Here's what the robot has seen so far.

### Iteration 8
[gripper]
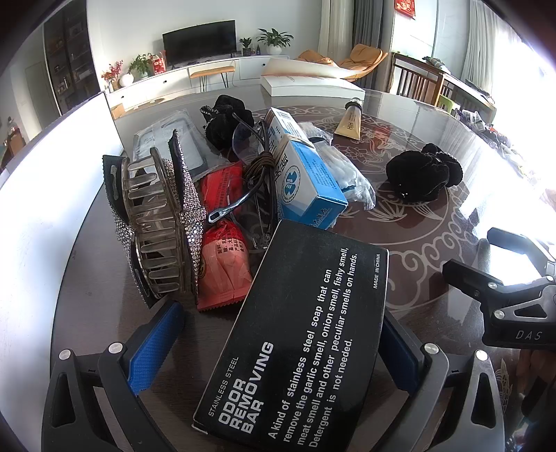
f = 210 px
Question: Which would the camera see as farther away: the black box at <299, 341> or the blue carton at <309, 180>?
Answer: the blue carton


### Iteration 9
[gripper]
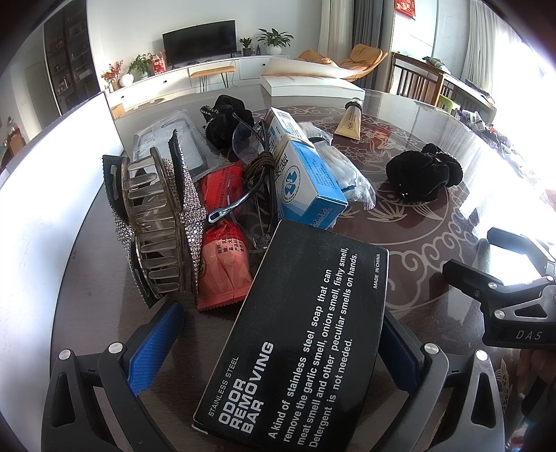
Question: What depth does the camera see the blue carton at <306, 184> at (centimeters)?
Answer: 11.1 cm

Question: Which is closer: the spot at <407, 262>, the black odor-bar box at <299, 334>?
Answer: the black odor-bar box at <299, 334>


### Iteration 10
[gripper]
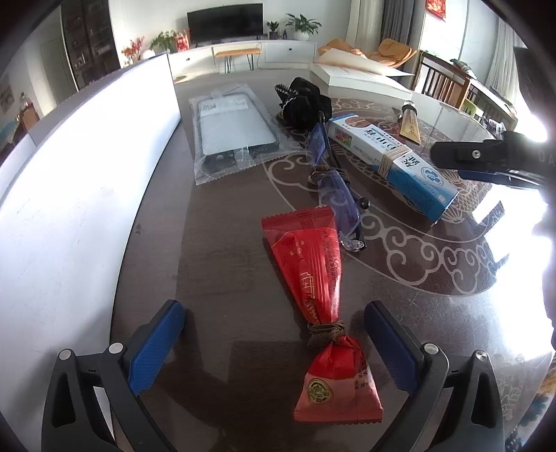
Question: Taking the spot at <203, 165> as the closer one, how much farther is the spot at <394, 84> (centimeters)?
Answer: 13.2 cm

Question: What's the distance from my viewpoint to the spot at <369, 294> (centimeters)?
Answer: 11.6 cm

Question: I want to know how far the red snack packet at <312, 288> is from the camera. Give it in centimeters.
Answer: 9.7 cm


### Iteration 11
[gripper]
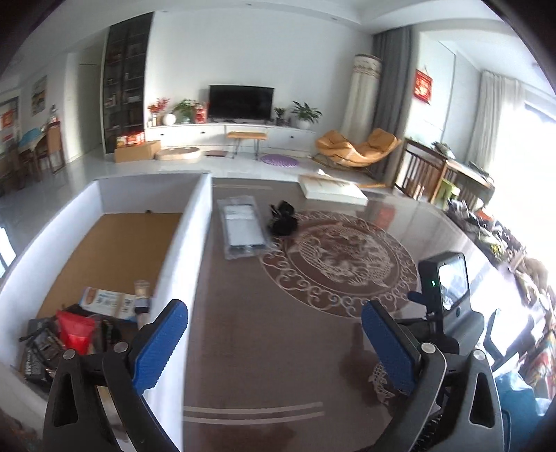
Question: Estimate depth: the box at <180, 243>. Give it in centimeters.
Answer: 22.4 cm

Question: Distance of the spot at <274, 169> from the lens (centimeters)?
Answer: 215.7 cm

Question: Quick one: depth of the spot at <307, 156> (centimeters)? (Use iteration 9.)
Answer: 12.6 cm

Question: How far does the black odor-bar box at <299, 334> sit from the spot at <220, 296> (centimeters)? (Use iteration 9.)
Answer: 4.5 cm

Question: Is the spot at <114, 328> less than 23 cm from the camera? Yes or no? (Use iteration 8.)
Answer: yes

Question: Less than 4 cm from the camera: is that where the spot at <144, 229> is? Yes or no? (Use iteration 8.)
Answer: no

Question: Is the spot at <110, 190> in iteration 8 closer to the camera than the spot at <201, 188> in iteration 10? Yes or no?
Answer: yes

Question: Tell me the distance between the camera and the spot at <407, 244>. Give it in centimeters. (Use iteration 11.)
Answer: 45.2 cm

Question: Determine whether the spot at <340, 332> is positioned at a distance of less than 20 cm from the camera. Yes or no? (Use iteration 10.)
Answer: yes

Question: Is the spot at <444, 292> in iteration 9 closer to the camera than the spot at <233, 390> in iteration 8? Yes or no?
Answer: no

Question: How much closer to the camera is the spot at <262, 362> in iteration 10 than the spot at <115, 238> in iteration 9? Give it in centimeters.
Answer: 5.2 cm

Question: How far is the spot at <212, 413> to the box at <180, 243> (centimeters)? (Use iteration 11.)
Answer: 18.9 cm

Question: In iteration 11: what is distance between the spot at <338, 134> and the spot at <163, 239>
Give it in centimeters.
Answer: 230.1 cm

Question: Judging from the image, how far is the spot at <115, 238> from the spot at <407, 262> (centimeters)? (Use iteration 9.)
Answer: 23.6 cm

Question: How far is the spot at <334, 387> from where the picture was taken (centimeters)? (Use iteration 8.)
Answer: 6.1 cm

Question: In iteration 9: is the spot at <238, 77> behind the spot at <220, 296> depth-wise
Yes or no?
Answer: yes

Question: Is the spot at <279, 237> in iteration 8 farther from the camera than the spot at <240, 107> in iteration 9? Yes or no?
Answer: no

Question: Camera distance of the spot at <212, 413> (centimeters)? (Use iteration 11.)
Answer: 16.2 cm

